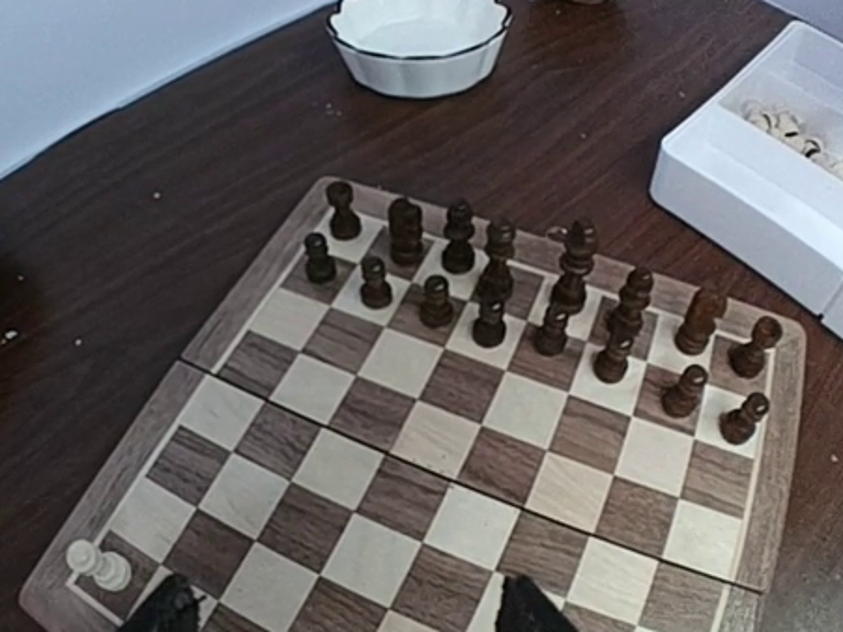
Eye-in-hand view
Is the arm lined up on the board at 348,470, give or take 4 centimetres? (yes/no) No.
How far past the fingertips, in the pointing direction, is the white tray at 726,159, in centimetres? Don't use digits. Thirty centimetres.
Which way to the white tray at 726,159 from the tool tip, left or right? Right.
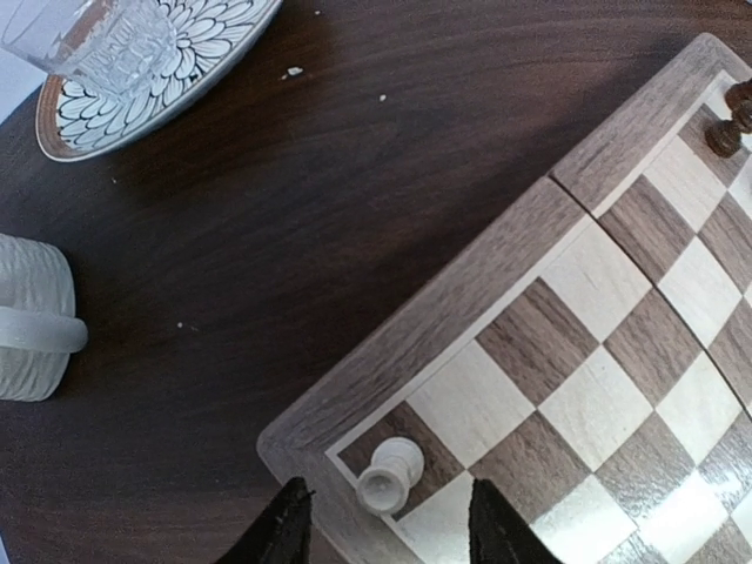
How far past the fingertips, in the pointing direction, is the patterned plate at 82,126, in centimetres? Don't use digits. Fifteen centimetres.
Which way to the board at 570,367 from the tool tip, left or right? Right.
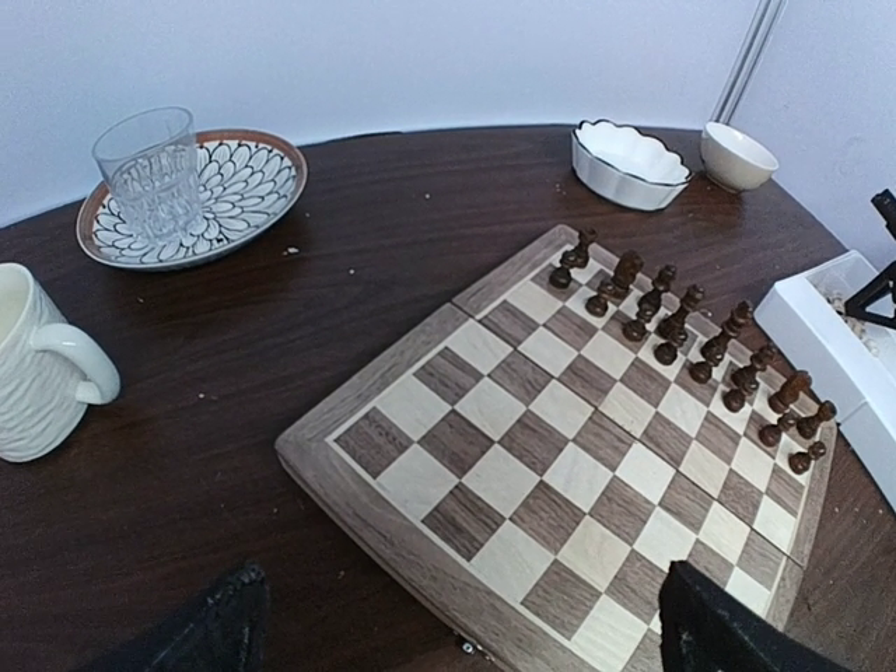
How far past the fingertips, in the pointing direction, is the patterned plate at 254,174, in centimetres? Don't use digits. Thirty-six centimetres.
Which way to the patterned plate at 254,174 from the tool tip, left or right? Left.
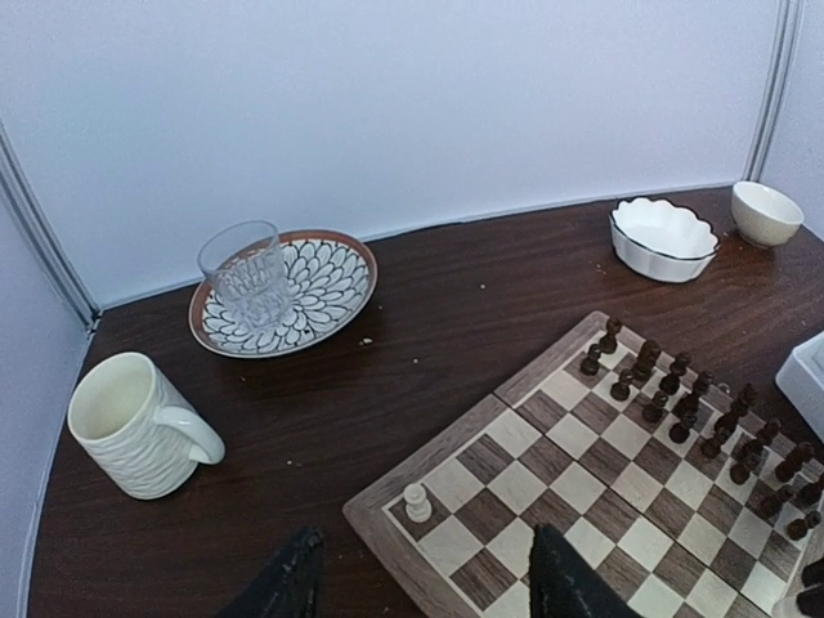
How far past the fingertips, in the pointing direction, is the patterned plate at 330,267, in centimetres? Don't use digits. Forty-one centimetres.
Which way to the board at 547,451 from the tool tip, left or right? Right.
